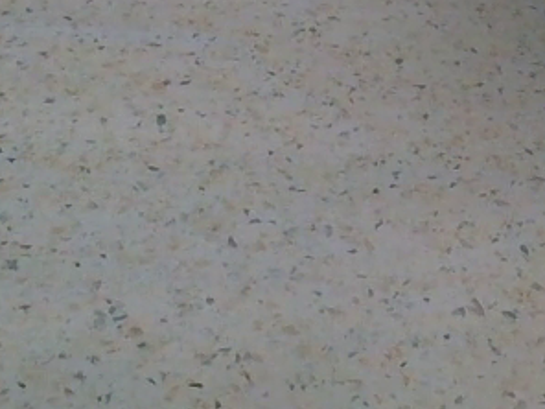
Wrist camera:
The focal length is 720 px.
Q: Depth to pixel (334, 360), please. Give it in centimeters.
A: ~19.0 centimetres
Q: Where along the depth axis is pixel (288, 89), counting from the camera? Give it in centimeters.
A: ~26.1 centimetres
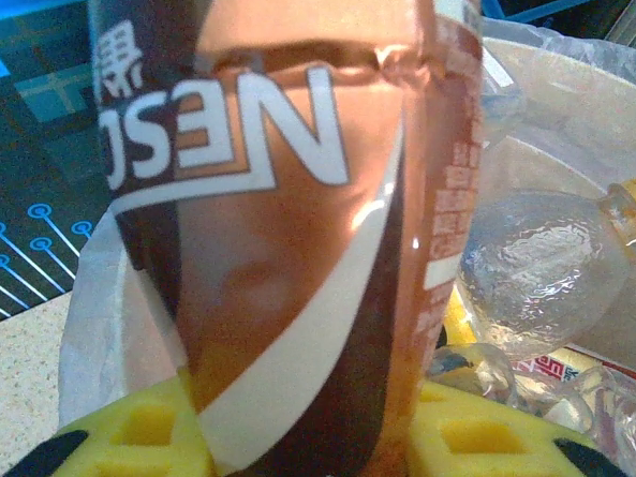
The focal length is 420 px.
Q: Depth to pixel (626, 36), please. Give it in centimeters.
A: ~61.8 centimetres
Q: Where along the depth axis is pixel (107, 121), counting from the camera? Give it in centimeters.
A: ~4.9 centimetres
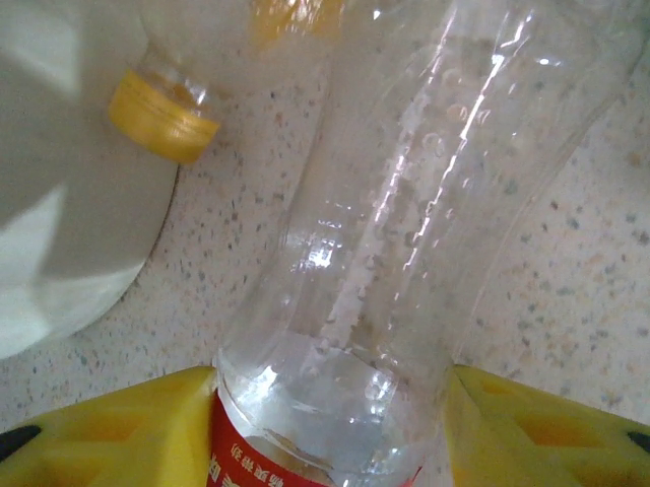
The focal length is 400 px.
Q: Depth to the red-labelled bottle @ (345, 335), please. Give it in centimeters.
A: ~12.9 centimetres
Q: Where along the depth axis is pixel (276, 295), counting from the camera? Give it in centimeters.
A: ~14.5 centimetres
